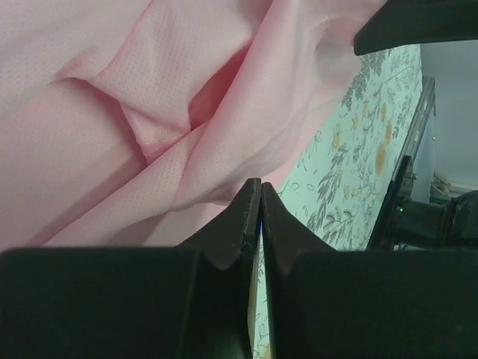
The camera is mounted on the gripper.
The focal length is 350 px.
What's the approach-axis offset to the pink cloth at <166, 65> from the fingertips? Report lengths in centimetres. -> About 1.6 centimetres, forward only.
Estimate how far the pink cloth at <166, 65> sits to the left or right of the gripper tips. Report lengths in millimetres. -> Approximately 31 millimetres left.
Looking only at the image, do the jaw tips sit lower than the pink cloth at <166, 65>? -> Yes.
